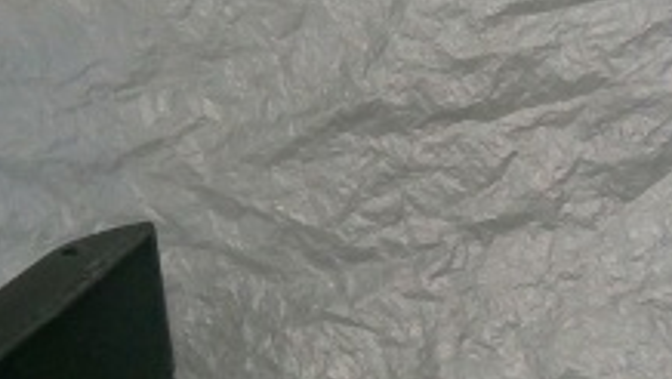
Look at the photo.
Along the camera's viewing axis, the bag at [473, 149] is 5.2 inches out.
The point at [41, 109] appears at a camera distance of 5.9 inches.
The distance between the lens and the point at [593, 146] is 5.1 inches.
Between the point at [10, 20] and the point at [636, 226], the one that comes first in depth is the point at [636, 226].
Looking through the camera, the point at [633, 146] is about 5.1 inches away.
